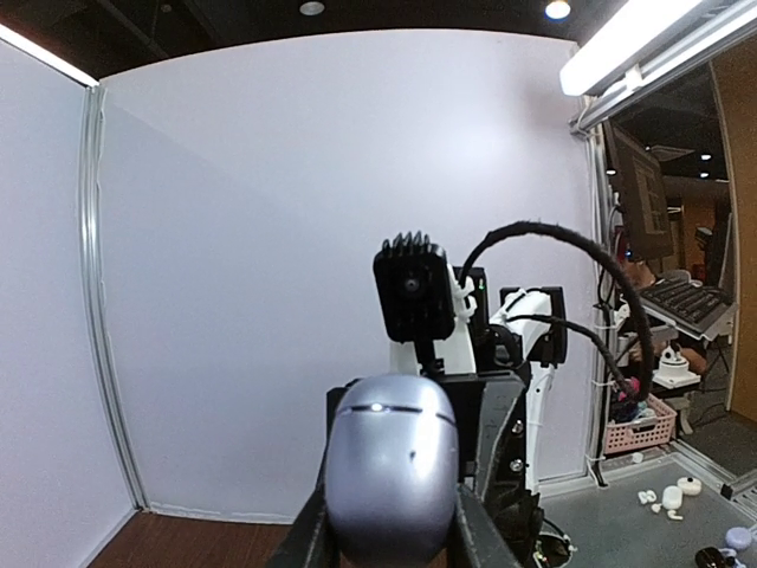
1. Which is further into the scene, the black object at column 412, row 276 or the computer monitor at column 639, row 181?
computer monitor
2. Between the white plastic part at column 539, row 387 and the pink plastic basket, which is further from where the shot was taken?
pink plastic basket
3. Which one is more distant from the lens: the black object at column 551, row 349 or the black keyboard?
black keyboard
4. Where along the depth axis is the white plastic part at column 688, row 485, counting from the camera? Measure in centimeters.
56.4
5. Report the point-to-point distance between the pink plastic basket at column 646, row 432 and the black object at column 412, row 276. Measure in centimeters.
90.8
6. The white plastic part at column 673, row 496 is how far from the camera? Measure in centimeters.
55.2
